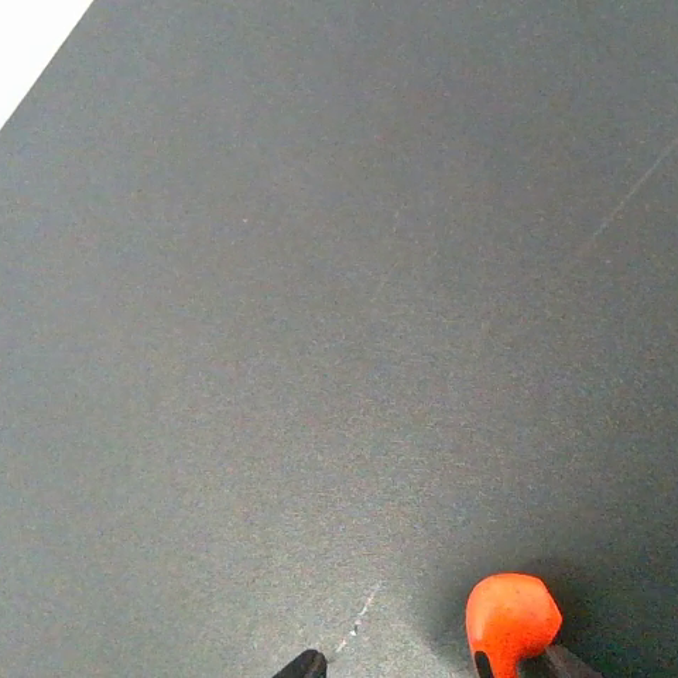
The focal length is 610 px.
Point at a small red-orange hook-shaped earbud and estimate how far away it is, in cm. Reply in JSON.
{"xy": [514, 617], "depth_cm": 10.4}
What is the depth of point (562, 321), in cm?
12.8
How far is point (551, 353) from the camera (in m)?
0.127
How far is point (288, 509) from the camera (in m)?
0.147
